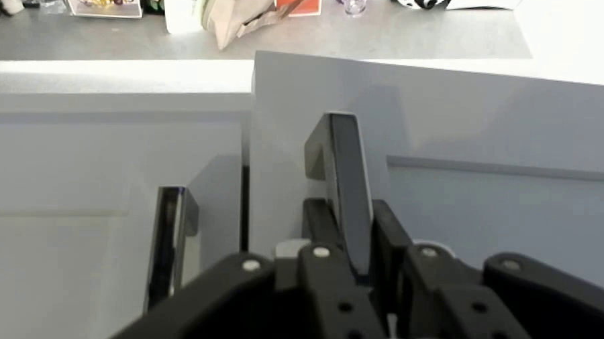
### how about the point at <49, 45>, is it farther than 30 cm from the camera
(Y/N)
Y

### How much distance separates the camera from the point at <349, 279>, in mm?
The camera is separated from the point at <349, 279> by 113 mm.

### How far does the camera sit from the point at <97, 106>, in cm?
Looking through the camera, the point at <97, 106> is about 29.8 cm away.

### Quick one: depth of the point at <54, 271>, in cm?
The camera sees the point at <54, 271> at a depth of 22.4 cm.

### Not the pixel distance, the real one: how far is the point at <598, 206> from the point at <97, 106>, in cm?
The distance separating the point at <598, 206> and the point at <97, 106> is roughly 27.1 cm.

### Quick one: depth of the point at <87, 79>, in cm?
The z-distance from the camera to the point at <87, 79> is 73.1 cm.

